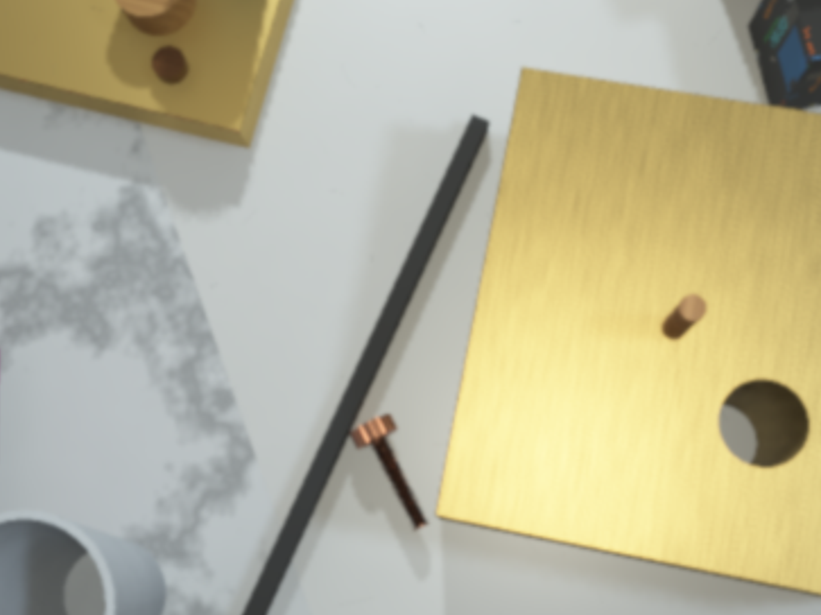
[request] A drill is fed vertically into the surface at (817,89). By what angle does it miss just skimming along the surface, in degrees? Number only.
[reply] 0
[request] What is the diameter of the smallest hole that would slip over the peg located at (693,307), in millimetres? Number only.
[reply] 9
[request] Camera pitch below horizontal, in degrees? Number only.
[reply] 78
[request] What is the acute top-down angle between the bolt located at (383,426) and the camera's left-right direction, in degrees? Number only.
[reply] 63
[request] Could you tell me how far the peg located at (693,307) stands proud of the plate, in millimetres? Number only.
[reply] 38
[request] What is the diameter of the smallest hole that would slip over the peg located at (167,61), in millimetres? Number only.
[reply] 15
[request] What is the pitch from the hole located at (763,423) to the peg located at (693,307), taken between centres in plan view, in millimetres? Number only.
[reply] 45
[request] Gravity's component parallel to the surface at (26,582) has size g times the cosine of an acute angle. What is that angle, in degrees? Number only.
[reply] 6
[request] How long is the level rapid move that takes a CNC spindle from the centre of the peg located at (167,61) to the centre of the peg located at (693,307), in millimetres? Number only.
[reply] 238
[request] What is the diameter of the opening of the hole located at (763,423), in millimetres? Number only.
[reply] 31
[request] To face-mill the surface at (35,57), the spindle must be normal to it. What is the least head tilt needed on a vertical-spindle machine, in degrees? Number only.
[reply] 0
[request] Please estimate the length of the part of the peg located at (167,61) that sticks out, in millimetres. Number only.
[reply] 8
